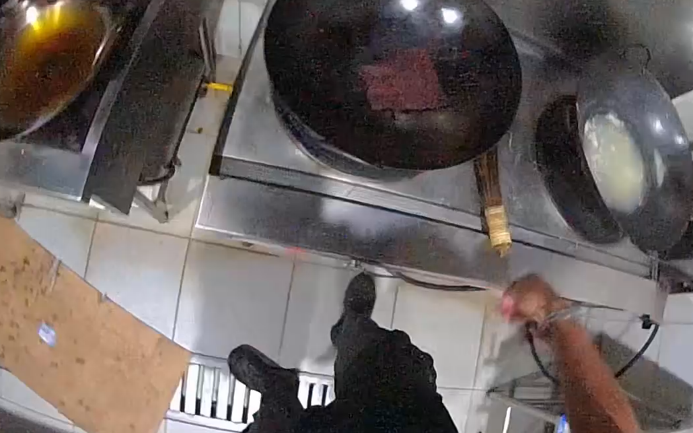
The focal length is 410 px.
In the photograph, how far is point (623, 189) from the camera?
0.885m

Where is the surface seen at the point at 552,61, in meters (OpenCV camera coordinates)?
(0.529, -0.430, 0.923)

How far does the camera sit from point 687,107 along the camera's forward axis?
0.985 metres

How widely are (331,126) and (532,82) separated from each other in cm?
54.5

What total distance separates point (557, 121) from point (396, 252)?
0.549 metres

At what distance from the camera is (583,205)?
90.4 centimetres

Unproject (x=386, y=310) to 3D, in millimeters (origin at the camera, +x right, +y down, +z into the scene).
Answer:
(154, 363, 1531)

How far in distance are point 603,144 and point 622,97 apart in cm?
18.6

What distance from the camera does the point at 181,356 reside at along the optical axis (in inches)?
56.58

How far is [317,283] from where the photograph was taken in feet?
4.872

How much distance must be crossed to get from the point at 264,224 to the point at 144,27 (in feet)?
1.527

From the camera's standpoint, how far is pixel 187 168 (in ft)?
5.084

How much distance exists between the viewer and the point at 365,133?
2.457 ft

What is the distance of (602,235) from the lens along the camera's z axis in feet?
2.952

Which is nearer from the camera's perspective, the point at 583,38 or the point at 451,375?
the point at 583,38

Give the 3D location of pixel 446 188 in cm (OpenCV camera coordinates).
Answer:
(21.3, -6.3, 84.9)

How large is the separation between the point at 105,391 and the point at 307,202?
129.1cm

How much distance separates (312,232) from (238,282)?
0.822 metres

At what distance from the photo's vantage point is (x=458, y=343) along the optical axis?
1608mm
